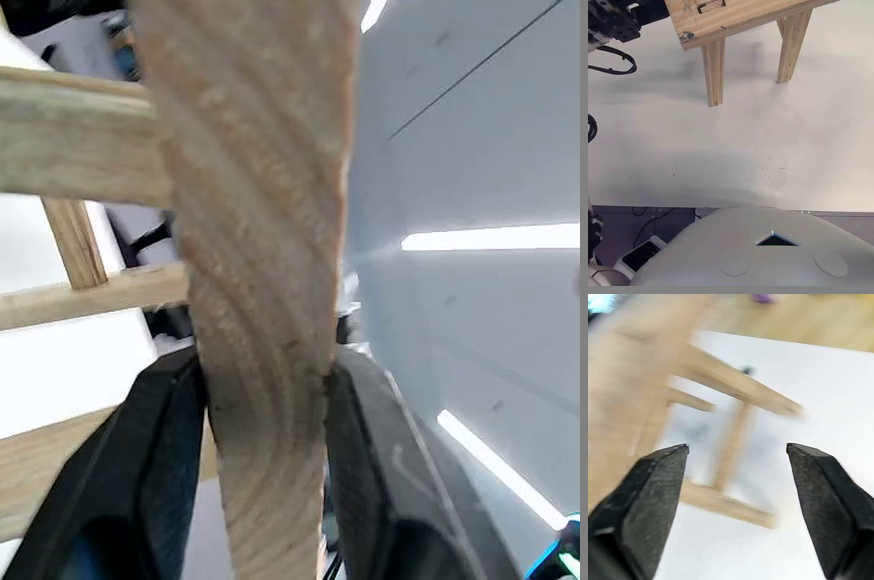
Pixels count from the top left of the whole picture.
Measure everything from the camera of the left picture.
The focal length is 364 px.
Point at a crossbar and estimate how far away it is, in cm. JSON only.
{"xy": [78, 240], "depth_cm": 23.1}
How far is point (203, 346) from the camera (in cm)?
7.8
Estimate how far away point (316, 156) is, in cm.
6.5
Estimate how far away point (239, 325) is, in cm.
7.6
